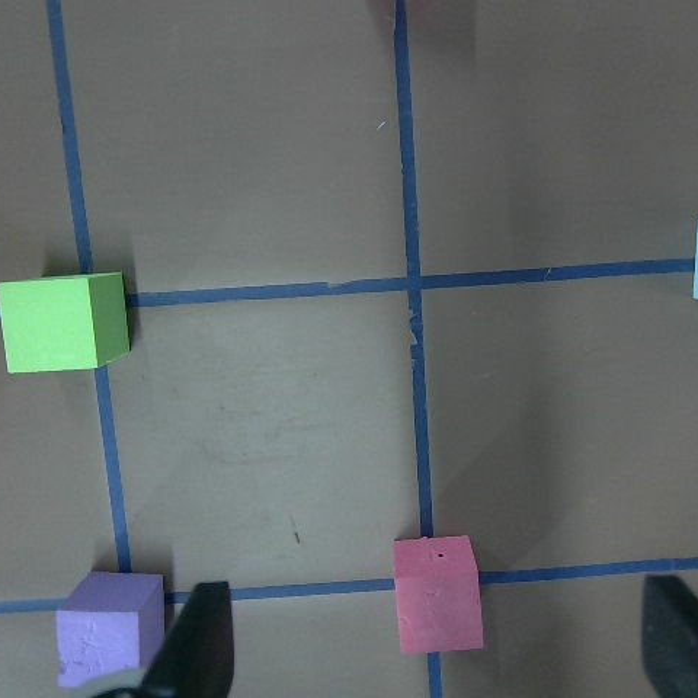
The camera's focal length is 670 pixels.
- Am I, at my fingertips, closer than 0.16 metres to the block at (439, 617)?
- no
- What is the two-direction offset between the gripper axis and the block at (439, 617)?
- 0.027 metres to the right; 0.166 metres down
